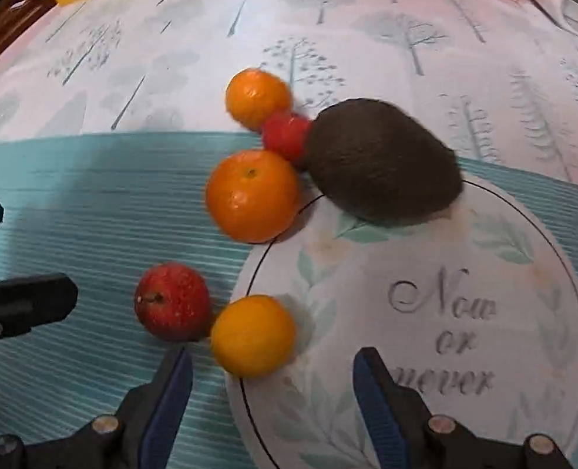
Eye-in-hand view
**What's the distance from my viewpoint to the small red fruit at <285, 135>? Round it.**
18 cm

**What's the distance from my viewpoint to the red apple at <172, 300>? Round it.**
14 cm

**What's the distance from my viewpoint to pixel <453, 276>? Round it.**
17 cm

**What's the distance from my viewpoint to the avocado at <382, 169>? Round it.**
15 cm

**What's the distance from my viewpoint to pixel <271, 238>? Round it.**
17 cm

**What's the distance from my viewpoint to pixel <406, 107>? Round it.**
23 cm

